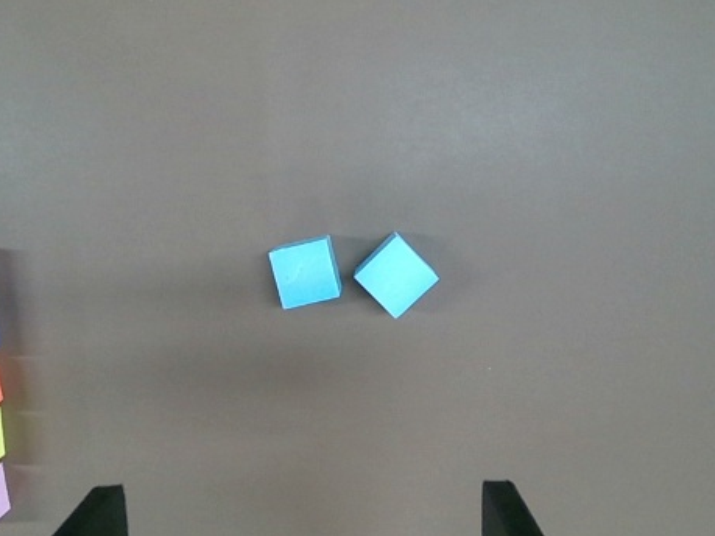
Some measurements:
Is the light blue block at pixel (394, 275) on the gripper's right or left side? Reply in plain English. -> Right, I think.
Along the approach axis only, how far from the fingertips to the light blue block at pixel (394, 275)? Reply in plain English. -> Around 0.444 metres to go.
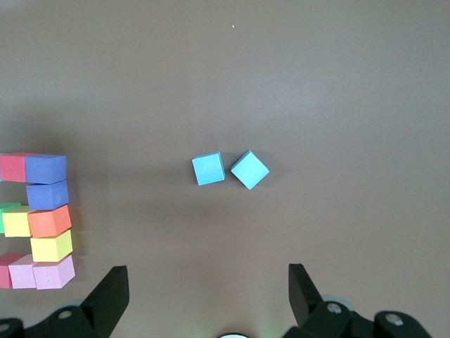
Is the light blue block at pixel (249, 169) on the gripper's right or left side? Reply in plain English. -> Right, I think.
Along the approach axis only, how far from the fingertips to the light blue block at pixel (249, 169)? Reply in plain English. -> Around 0.439 metres to go.
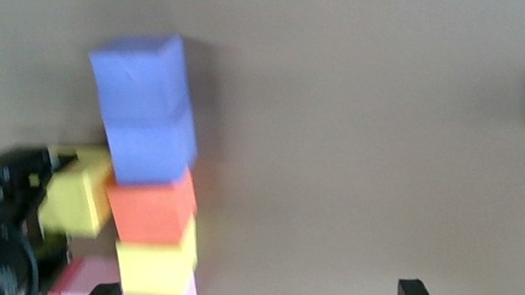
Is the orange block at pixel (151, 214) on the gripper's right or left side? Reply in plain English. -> Left, I think.
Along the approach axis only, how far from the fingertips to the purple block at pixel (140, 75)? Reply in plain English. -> Around 0.215 metres to go.
